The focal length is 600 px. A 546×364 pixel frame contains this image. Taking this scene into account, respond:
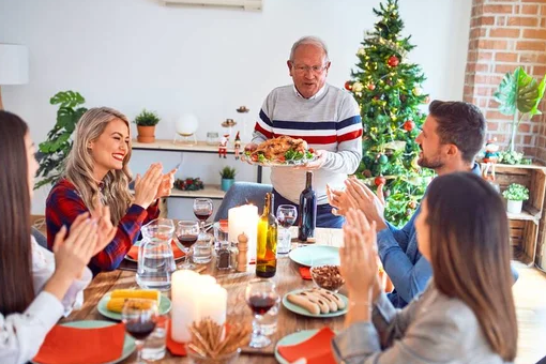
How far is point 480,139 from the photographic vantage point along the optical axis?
215cm

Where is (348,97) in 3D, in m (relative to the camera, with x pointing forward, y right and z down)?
(3.26, 0.41, -0.46)

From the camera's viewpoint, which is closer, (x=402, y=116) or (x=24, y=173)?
(x=24, y=173)

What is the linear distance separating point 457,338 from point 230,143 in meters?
4.23

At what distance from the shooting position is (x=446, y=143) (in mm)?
2172

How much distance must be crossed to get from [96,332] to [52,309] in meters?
0.16

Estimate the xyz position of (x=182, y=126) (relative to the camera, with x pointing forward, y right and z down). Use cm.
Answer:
(515, -77, -47)

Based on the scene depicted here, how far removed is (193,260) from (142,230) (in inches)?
8.9

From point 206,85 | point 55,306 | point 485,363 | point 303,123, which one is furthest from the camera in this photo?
point 206,85

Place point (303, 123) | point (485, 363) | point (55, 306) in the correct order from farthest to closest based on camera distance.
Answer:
point (303, 123) → point (55, 306) → point (485, 363)

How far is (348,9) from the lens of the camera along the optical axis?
5121 millimetres

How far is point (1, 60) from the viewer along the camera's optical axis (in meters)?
4.82

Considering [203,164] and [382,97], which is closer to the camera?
[382,97]

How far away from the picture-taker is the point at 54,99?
490 centimetres

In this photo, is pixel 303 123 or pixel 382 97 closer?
pixel 303 123

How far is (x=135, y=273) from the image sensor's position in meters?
2.08

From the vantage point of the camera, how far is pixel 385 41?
14.6 ft

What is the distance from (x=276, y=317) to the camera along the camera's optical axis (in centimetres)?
172

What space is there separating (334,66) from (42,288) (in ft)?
13.2

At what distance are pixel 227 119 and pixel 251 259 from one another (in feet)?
10.7

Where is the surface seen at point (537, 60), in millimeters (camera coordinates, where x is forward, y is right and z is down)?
(4859, 2161, -991)

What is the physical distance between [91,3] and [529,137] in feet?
12.8

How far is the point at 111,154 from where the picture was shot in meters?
2.50
